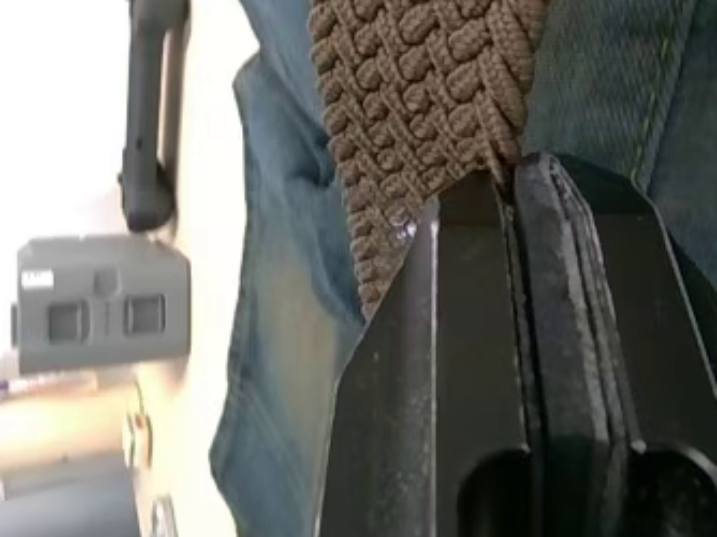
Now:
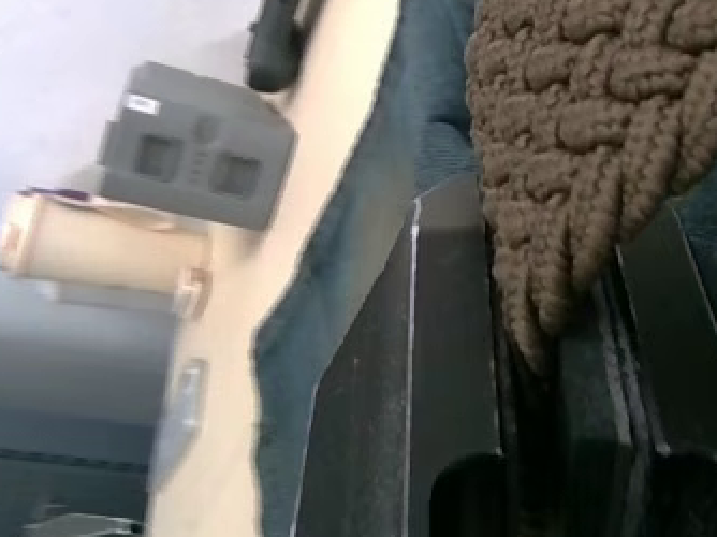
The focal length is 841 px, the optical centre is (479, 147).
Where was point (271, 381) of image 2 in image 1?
[235, 489]
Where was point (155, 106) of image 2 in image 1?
[50, 276]
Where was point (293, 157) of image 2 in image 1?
[191, 282]
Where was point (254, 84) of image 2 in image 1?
[136, 228]
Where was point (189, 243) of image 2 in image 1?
[120, 394]
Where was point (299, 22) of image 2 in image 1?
[161, 160]
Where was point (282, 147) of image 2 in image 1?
[179, 275]
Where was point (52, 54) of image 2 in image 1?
out of view
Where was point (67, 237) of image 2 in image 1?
out of view
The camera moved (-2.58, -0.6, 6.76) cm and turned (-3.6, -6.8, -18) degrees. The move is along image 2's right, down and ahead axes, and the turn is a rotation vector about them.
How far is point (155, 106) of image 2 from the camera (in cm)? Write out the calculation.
In image 1: (50, 276)
Lens distortion: small
Without the rotation = (50, 276) rotated by (3.6, 6.8, 18) degrees = (159, 102)
Parallax in x = 159 − 155 = 4 px, too small to triangulate
Estimated depth ≈ 57.9 cm
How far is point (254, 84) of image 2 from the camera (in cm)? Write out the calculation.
In image 1: (136, 228)
Lens distortion: small
Without the rotation = (136, 228) rotated by (3.6, 6.8, 18) degrees = (246, 83)
Parallax in x = 246 − 254 = -8 px, too small to triangulate
Estimated depth ≈ 65.8 cm
